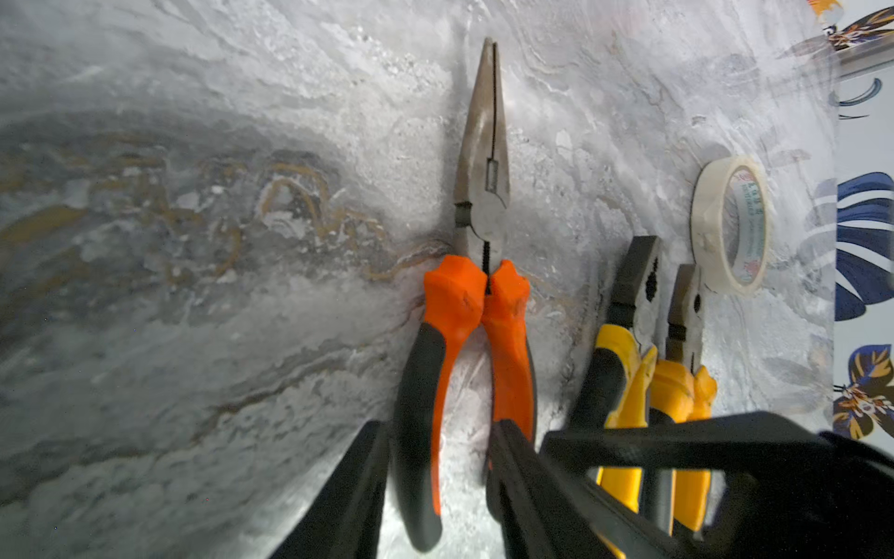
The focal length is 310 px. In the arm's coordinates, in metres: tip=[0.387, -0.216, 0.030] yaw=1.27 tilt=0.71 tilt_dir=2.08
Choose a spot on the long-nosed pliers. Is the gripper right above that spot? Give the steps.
Long-nosed pliers: pixel (479, 291)
Where the gripper would land: (436, 436)
Error right in the image ≈ 0.015 m
Error up in the image ≈ 0.042 m
Image right, in the arm's axes = (cos(yaw), sin(yaw)) = (cos(1.27), sin(1.27)) = (0.296, 0.955)
Image up, in the arm's axes = (-sin(yaw), cos(yaw)) = (-0.955, 0.296)
Move = error right · image right + error up · image up = 0.015 · (0.296, 0.955) + 0.042 · (-0.955, 0.296) = (-0.036, 0.027) m
New position = tip + move = (0.387, -0.216) + (-0.036, 0.027) = (0.351, -0.189) m
Length of the move = √((-0.036)² + 0.027²) = 0.045 m
Lined up (within 0.02 m)? 0.045 ≥ 0.02, so no
